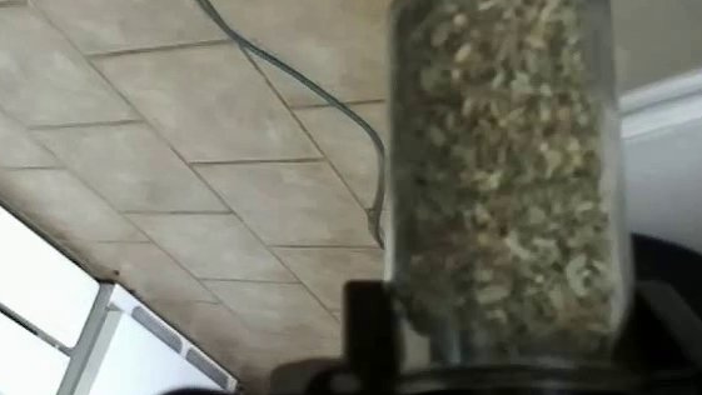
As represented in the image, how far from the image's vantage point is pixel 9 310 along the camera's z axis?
215.4cm

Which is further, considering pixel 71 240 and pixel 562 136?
pixel 71 240

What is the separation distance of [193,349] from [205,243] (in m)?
0.764

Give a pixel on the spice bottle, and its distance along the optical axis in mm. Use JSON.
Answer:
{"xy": [508, 151], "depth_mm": 157}

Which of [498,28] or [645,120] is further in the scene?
[645,120]

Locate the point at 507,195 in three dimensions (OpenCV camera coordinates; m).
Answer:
(0.026, 0.000, 0.154)

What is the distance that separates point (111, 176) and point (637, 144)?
5.570 feet

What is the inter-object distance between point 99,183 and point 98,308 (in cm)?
57.3

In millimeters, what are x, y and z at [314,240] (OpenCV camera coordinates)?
(-77, 92, 1926)

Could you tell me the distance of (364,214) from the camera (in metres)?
1.774

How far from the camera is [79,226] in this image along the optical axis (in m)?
2.204

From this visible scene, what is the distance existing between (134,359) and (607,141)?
2.464 meters

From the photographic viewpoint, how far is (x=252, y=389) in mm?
3014

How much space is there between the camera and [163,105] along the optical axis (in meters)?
1.616

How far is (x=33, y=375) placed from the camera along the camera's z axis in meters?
2.202

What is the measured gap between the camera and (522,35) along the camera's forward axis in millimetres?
167

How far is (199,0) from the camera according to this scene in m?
1.331
